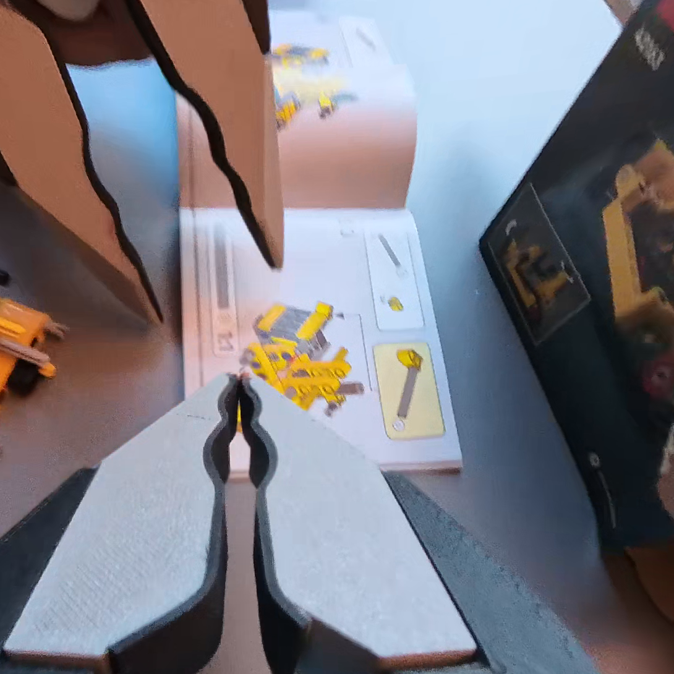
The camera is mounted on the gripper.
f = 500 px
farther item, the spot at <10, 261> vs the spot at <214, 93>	spot at <10, 261>
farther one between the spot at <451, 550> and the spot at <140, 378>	spot at <140, 378>
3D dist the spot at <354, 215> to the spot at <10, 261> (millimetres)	146
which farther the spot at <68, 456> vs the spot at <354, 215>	spot at <354, 215>
